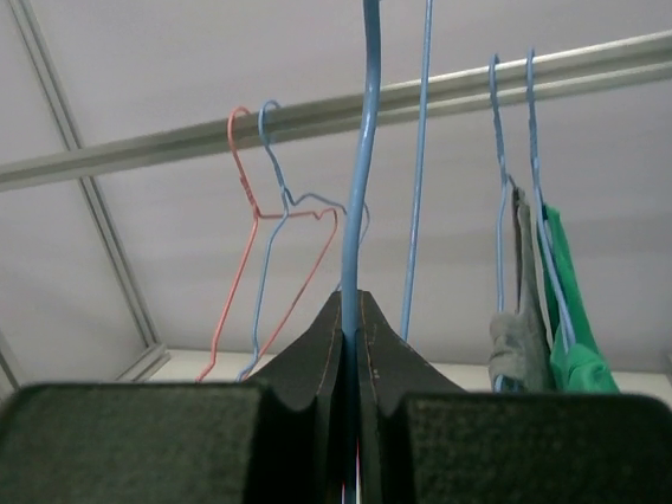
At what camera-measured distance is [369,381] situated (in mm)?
80

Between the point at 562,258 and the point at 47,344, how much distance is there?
3.103 ft

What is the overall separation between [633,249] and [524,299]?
0.39m

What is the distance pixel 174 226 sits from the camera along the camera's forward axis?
992 millimetres

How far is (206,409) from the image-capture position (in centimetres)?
3.3

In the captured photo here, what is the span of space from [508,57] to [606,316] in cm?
43.9

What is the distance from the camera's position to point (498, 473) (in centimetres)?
2.9

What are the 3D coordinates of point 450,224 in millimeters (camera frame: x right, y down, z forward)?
(193, -47, 769)

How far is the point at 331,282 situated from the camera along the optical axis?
35.32 inches

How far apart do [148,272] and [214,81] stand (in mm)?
486

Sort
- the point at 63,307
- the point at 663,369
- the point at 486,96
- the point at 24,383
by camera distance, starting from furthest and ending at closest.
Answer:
the point at 63,307 → the point at 24,383 → the point at 663,369 → the point at 486,96

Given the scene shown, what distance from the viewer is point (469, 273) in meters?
0.79

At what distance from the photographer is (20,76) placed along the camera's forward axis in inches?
35.67

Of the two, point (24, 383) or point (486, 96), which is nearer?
point (486, 96)

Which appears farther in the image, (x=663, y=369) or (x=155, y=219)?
(x=155, y=219)

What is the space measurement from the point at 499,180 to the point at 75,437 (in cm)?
74.3

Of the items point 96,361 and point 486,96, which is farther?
point 96,361

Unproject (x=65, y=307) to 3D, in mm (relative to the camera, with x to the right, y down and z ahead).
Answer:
(-558, 114, 970)

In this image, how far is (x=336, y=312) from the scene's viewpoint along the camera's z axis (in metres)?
0.12

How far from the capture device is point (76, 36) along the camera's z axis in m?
0.90

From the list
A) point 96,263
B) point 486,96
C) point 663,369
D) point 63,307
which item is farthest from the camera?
point 96,263

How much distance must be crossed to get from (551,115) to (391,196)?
27.8cm

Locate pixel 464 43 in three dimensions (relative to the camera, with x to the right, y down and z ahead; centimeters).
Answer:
(18.6, -30.2, 65.6)
